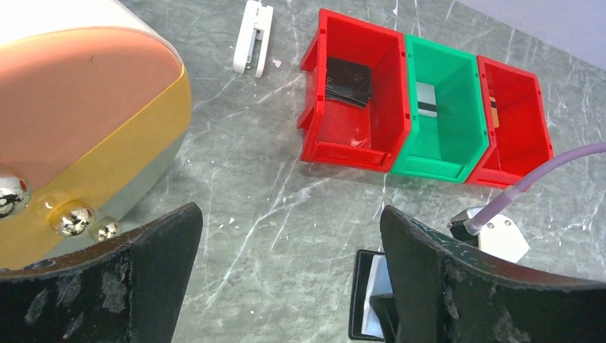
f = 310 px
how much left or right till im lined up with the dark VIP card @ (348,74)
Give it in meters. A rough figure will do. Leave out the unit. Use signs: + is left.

-0.07

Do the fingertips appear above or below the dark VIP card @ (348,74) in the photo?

below

